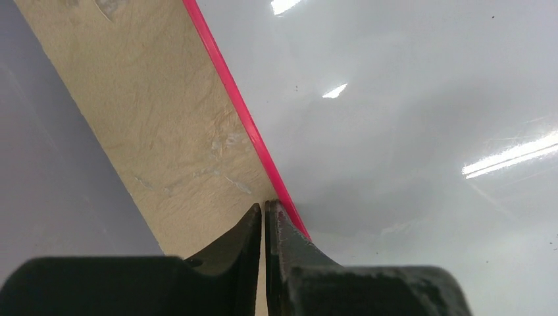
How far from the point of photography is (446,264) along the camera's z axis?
5.56 inches

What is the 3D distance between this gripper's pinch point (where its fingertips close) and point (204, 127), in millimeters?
54

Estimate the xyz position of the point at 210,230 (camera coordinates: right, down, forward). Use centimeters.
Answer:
(-4.4, 4.2, 17.0)

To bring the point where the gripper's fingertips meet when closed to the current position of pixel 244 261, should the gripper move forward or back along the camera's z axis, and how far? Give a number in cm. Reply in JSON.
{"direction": "back", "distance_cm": 6.6}

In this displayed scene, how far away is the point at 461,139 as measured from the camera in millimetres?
121

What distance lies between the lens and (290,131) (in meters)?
0.138

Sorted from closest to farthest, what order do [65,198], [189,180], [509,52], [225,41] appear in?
[509,52] → [225,41] → [189,180] → [65,198]

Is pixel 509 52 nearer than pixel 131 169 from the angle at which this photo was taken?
Yes

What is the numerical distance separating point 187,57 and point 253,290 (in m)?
0.112

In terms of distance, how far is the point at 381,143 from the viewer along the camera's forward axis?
0.129 m

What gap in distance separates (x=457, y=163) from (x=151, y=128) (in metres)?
0.157

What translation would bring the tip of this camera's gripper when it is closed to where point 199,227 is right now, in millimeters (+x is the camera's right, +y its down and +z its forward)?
(-44, 17, 24)

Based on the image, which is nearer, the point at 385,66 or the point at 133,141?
the point at 385,66

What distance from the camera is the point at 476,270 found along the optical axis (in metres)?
0.137

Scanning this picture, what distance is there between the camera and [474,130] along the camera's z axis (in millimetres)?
119

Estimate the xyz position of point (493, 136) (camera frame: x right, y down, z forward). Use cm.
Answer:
(8.8, -1.0, 11.7)

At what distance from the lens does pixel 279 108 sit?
0.443 ft

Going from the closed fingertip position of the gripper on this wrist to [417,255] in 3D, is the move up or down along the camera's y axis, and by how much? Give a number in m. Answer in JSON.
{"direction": "down", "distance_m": 0.024}

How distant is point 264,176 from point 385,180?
0.061m

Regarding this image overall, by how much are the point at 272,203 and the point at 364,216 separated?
0.048 meters

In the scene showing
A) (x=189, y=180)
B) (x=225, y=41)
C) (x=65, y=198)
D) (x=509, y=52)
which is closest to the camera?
(x=509, y=52)

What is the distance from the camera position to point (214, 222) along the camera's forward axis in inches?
6.61

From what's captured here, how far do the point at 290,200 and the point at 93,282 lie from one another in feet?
0.397

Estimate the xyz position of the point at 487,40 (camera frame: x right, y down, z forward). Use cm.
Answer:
(7.8, -4.5, 10.6)

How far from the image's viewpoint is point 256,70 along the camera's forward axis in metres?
0.132

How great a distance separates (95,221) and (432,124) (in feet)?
0.712
